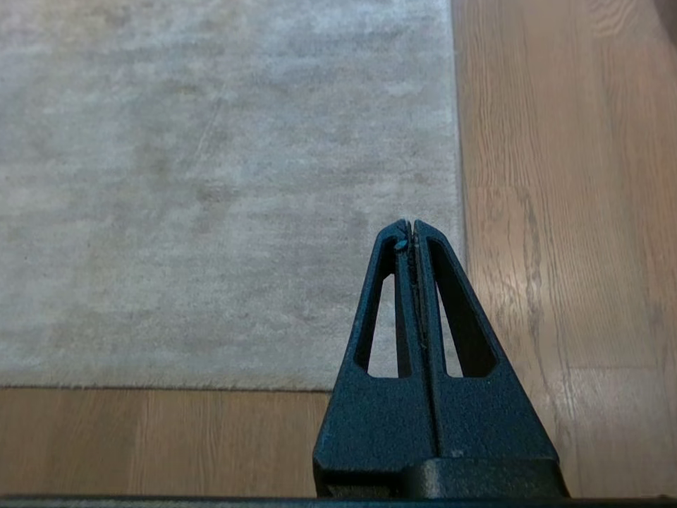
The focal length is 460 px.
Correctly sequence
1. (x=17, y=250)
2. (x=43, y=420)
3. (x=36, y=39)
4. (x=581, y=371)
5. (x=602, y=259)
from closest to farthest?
(x=581, y=371)
(x=602, y=259)
(x=43, y=420)
(x=17, y=250)
(x=36, y=39)

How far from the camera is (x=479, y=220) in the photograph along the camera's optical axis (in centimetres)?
74.0

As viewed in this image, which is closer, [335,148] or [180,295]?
[180,295]

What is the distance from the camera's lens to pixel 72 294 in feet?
2.585

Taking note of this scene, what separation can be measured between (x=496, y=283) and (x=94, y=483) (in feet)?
2.234

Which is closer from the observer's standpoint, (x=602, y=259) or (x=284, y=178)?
(x=602, y=259)

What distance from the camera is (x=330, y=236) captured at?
0.760 m

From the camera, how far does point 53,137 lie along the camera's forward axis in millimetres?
911

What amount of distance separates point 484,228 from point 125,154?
66.5cm

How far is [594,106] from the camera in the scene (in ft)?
2.578

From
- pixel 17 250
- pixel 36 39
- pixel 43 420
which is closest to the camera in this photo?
pixel 43 420

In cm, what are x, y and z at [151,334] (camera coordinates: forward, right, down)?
(74.8, -29.8, 12.9)

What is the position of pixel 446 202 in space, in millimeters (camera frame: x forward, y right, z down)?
(751, 181, -85)

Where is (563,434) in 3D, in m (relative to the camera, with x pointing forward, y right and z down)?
(0.609, 0.315, 0.253)

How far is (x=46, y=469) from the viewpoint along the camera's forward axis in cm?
71.6

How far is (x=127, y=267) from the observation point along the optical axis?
792 millimetres

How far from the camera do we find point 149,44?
0.970 meters

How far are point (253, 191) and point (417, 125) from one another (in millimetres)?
315

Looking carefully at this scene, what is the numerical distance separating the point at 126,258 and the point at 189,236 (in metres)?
0.112

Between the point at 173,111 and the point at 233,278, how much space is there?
37.1cm

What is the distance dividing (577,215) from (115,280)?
0.774 metres

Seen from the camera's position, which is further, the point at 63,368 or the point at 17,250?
the point at 17,250

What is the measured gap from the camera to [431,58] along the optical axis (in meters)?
0.864
